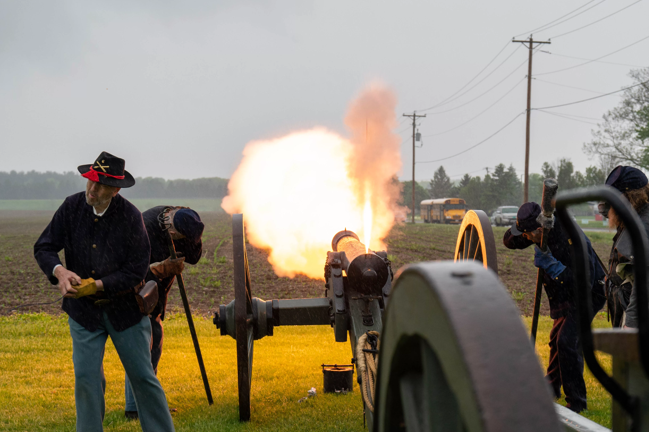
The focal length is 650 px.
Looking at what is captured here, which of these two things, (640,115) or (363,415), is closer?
(363,415)

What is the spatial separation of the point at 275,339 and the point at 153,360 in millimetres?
3407

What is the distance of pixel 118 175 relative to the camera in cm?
453

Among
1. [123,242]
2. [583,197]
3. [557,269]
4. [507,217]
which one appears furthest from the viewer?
[507,217]

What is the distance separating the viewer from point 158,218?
18.5 ft

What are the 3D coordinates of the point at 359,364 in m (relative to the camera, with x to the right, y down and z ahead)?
(0.22, 0.90, 3.89)

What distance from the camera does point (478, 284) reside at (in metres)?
0.93

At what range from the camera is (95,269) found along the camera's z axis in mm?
4487

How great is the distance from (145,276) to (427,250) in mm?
23566

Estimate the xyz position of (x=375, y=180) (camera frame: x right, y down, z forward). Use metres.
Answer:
(0.72, -0.50, 9.19)

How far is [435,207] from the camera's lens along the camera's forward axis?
6053 centimetres

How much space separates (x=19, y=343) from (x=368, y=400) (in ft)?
23.0

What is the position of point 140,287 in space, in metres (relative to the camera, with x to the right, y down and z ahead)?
(-1.37, 0.53, 4.82)

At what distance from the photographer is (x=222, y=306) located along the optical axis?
533cm

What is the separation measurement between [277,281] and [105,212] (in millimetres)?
12407

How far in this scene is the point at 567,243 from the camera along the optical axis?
5546 millimetres

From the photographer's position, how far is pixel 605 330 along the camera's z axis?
1042mm

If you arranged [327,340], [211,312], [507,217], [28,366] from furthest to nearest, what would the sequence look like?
[507,217], [211,312], [327,340], [28,366]

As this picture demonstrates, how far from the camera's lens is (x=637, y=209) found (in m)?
4.22

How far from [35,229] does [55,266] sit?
5218 cm

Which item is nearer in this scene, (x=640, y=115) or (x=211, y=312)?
(x=211, y=312)

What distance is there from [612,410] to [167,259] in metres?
4.59
